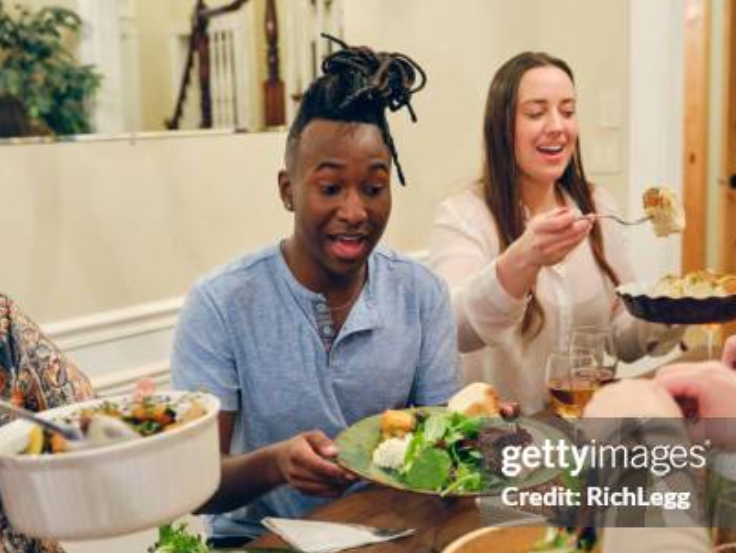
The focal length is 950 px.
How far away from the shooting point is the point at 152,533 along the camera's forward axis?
2.81m

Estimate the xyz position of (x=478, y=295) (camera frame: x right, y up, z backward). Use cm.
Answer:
(26, -5, -220)

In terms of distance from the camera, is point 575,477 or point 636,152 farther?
point 636,152

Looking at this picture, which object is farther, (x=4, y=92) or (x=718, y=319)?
(x=4, y=92)

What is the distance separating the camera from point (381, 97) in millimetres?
1790

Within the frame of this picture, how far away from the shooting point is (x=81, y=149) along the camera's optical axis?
109 inches

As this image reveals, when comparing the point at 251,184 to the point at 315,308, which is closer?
the point at 315,308

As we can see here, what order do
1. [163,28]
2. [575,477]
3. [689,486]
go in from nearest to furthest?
[689,486] → [575,477] → [163,28]

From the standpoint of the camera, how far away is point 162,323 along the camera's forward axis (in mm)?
2985

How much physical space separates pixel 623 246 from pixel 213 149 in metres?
1.36

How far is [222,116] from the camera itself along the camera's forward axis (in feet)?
10.9

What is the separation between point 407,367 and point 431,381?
72mm

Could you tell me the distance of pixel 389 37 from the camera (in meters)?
3.46

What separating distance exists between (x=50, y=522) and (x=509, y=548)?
50 cm

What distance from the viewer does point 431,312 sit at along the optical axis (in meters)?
1.95

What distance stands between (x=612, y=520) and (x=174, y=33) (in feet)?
9.58

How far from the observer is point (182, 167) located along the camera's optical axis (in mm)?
3072

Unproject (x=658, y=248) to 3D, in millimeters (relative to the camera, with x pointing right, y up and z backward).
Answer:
(1154, 112, -3772)

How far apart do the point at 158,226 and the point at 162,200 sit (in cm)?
8

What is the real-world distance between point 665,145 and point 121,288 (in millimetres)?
2090

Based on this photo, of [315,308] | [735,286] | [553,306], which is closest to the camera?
[315,308]

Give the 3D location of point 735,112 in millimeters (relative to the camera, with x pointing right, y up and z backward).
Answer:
(1992, 887, -5187)

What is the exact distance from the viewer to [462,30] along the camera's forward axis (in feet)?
11.9
